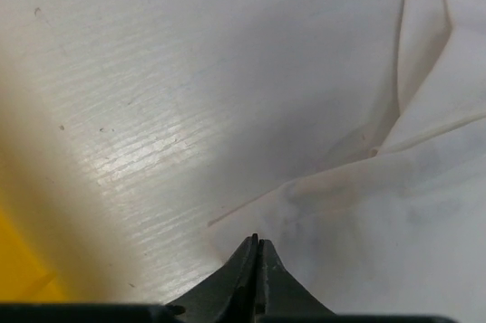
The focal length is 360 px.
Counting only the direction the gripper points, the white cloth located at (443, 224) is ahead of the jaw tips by 1.7 cm.
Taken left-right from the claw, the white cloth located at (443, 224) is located 8.6 cm right.
